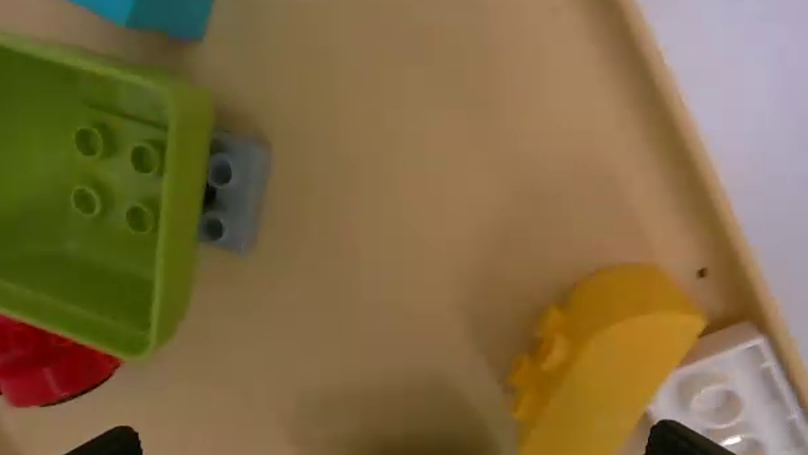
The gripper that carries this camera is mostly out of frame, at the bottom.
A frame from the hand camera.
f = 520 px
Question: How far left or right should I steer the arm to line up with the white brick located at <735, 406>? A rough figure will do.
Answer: Roughly 9 cm right.

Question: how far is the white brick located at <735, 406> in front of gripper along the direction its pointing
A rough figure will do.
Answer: That'd be 3 cm.

